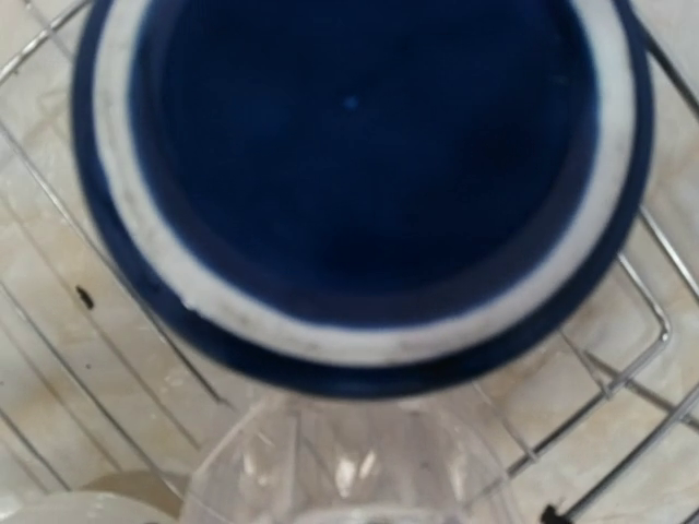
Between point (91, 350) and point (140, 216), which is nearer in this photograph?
point (140, 216)

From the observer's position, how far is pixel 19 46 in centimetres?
17.2

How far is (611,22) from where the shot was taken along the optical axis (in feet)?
0.218

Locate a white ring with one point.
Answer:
[350,164]

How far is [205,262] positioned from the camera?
6.8 centimetres

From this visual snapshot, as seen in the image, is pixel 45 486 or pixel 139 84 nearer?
pixel 139 84

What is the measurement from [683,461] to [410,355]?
18.2 centimetres

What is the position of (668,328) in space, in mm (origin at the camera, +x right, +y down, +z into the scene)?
(104, 21, 162)

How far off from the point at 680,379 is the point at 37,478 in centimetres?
23.9

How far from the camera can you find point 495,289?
69mm

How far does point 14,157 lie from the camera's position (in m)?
0.174

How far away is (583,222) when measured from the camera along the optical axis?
0.068 m

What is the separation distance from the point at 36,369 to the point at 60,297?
28 mm

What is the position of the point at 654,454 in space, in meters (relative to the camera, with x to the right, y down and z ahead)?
(0.117, 0.072, 0.187)

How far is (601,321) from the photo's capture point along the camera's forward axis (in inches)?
7.22

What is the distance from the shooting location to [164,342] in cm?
17.8

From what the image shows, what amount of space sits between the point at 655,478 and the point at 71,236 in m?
0.229
